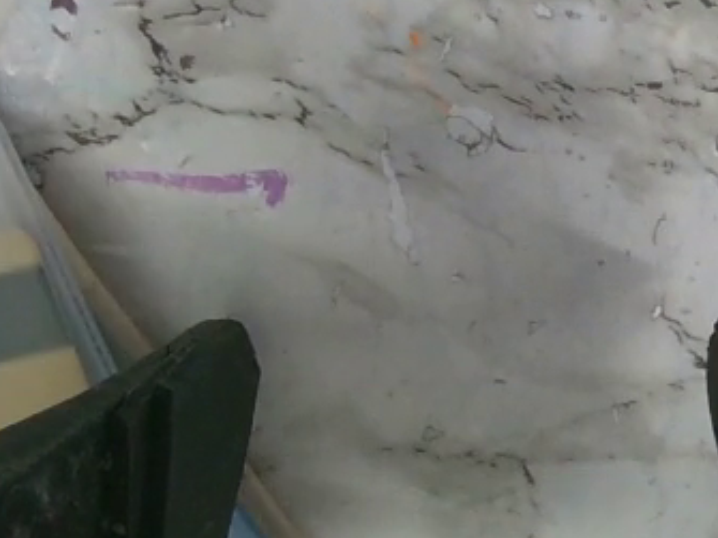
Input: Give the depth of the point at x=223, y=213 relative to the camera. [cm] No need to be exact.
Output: 15 centimeters or so.
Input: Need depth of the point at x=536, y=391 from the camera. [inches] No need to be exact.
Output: The depth is 7 inches.
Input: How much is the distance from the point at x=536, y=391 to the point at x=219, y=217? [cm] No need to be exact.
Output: Best guess: 6 centimeters.
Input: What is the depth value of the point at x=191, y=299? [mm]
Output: I'd say 157 millimeters.
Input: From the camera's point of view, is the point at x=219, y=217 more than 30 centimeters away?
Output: No.
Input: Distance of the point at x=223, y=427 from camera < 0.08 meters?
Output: No.
